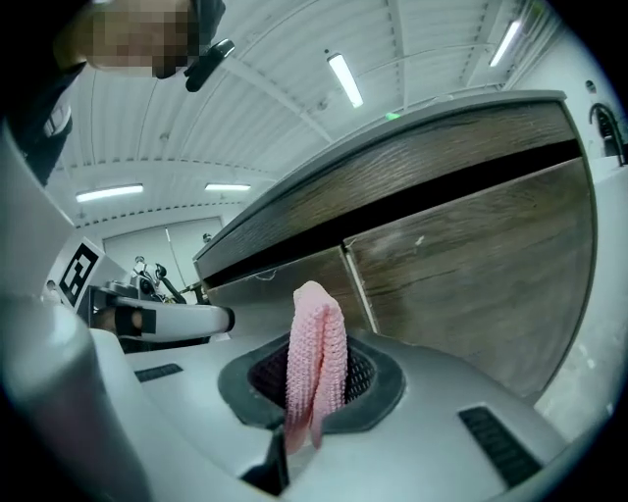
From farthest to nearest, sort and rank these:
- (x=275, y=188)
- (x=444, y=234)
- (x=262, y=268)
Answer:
(x=262, y=268) > (x=275, y=188) > (x=444, y=234)

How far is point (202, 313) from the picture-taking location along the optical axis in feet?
0.336

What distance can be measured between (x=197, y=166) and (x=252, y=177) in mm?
1442

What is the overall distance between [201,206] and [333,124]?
428.5 cm

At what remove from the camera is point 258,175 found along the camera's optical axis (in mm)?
3567

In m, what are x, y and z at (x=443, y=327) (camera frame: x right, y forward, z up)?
(0.141, 0.123, -0.087)

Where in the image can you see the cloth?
(317, 358)

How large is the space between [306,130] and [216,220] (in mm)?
3827

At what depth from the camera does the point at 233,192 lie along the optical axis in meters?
3.991

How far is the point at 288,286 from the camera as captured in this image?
197mm

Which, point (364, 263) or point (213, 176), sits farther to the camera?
point (213, 176)

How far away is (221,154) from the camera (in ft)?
7.664

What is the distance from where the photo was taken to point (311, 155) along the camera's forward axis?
3633mm

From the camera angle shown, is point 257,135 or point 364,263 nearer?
point 364,263

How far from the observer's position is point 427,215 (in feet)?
0.371

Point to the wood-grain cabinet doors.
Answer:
[472, 285]

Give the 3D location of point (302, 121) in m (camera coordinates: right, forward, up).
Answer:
(-0.252, 2.374, 2.527)

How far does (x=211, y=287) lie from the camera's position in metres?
0.316

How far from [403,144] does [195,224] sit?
521.4 cm
